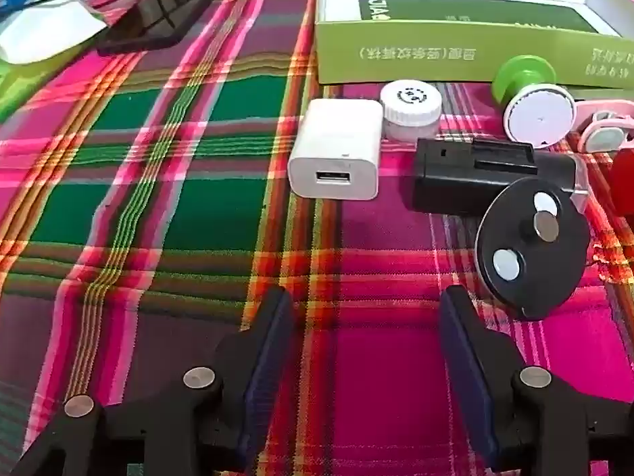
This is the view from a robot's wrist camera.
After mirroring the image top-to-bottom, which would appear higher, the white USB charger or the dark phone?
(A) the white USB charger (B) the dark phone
(A)

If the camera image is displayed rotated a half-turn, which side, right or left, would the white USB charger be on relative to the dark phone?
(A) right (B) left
(B)

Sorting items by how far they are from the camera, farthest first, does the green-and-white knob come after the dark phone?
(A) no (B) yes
(B)

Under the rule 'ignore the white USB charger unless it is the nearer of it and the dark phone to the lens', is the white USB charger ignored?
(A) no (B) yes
(A)

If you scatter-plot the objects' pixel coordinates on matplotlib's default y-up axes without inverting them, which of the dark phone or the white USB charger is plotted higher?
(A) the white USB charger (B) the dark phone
(A)

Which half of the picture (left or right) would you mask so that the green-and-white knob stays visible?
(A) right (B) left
(B)

